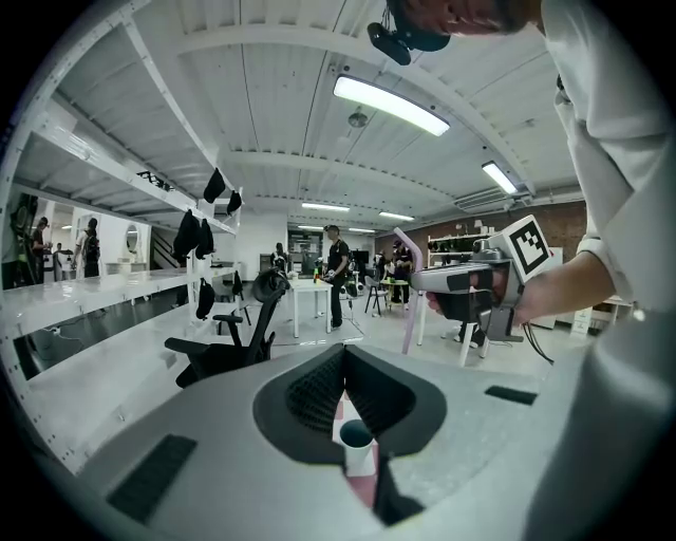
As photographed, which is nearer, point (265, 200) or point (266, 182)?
point (266, 182)

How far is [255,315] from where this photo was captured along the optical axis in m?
2.872

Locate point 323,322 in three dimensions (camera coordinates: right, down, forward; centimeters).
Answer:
(-26.0, 98.0, 269.1)

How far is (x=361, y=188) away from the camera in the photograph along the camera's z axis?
3.498 m

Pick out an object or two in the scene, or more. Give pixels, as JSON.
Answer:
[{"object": "straw", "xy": [413, 298]}, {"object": "cup", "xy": [357, 445]}]

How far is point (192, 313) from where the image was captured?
3.834 feet

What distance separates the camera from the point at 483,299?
0.171 m

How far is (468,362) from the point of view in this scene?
1.429 metres

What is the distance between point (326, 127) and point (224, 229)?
1796mm

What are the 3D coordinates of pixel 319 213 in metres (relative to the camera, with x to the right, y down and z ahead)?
(-0.587, -1.636, 4.752)

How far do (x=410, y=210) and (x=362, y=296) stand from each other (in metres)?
3.058

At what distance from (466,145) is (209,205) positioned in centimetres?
364.6

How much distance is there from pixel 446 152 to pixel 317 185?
2.668m

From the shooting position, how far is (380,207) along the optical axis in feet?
15.284

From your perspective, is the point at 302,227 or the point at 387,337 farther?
the point at 302,227

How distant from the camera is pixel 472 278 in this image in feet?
0.530

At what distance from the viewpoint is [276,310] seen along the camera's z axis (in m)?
3.225

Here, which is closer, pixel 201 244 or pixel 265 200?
pixel 201 244
